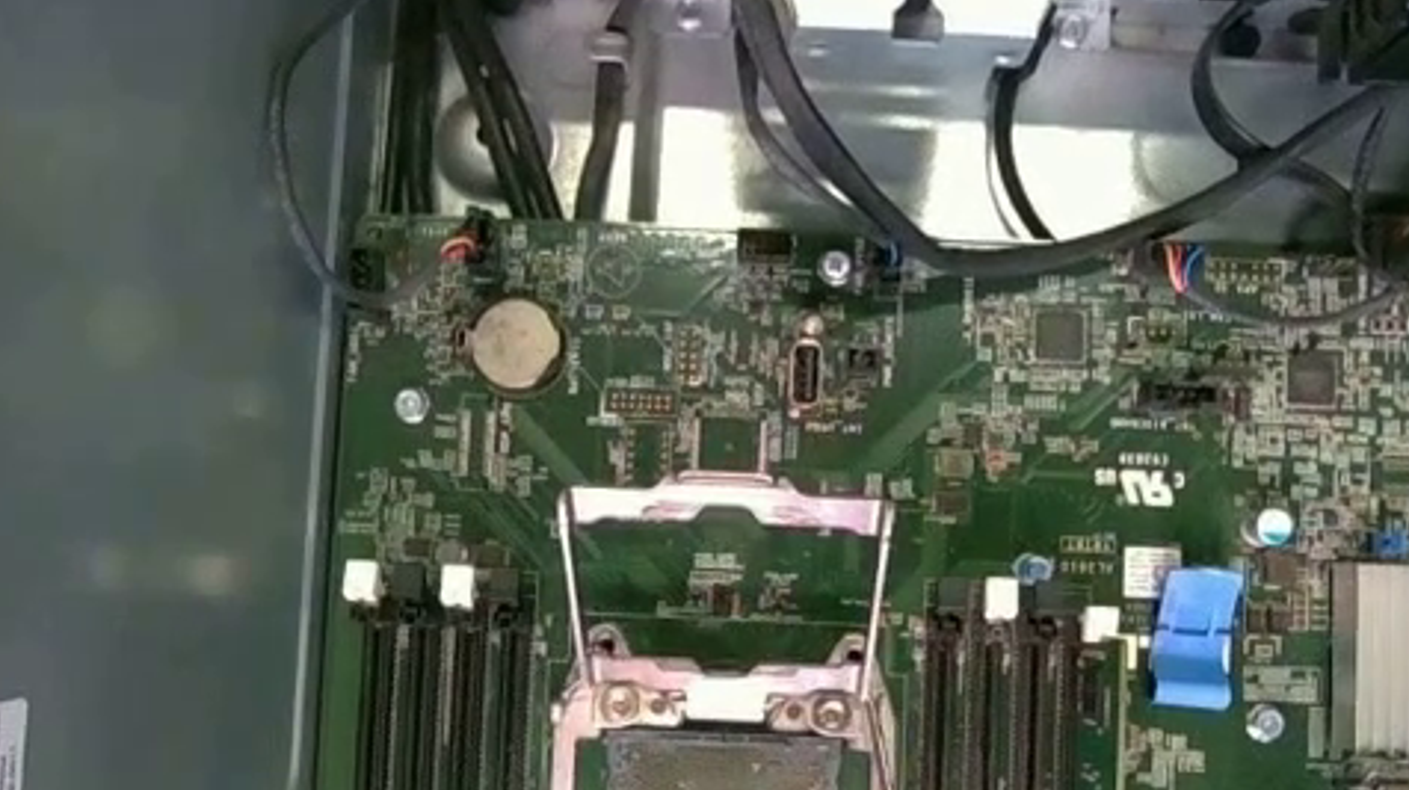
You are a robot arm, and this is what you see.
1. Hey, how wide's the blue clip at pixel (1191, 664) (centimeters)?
Maybe 1.6cm.
